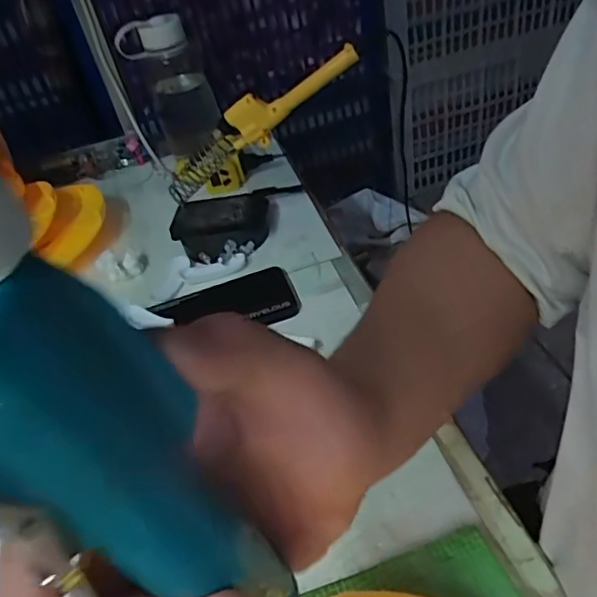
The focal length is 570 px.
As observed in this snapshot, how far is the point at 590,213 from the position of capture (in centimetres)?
26.9

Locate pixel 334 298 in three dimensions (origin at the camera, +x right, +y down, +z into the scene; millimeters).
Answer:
(35, 0, 558)

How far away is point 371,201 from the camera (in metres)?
1.03

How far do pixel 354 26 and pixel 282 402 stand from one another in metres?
1.56

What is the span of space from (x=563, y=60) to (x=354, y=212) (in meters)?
0.77

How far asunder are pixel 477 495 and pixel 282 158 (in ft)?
1.62

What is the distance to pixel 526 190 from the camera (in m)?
0.29

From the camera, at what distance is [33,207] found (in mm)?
700

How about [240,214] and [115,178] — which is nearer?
[240,214]

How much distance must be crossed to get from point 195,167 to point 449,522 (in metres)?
0.43

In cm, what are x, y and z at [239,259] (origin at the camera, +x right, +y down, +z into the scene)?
(-6.3, -4.2, 61.6)

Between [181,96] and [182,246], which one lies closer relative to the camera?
[182,246]

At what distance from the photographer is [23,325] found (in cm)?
10.4

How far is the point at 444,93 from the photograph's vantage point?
1590 millimetres

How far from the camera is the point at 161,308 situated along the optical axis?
57.5 cm

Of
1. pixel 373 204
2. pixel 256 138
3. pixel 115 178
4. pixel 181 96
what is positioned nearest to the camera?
pixel 256 138

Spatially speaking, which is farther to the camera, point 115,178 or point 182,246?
point 115,178

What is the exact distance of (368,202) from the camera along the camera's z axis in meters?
1.04

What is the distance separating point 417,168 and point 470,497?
1506 mm

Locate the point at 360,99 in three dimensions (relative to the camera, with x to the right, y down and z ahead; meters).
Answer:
(0.154, -0.493, 1.417)

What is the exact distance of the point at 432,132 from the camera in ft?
5.58

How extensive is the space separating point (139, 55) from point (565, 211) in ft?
2.00

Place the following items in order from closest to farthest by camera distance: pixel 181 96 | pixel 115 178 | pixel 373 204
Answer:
pixel 181 96, pixel 115 178, pixel 373 204
